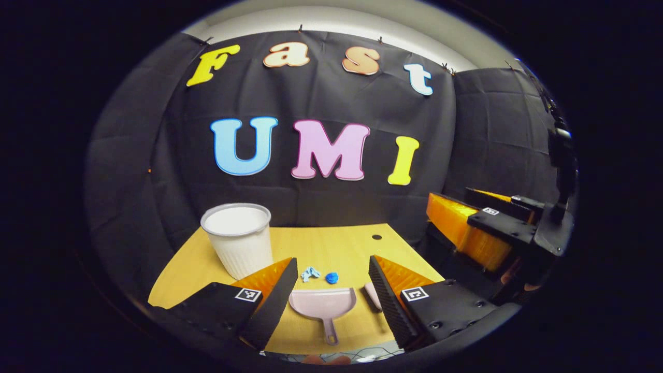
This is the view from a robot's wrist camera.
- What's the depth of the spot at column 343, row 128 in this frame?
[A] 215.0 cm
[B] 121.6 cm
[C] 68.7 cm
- [C]
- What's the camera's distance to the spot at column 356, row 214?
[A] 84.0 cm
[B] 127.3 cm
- [A]
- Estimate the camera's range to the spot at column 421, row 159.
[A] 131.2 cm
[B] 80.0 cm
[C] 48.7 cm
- [B]
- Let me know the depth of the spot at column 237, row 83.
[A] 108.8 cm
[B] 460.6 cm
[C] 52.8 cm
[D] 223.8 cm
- [C]
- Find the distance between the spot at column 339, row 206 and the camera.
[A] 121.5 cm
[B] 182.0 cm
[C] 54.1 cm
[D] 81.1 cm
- [D]
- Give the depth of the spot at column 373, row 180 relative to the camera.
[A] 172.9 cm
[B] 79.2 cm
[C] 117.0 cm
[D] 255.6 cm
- [B]
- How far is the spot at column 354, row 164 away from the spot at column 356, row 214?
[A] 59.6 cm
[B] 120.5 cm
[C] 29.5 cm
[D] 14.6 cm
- [C]
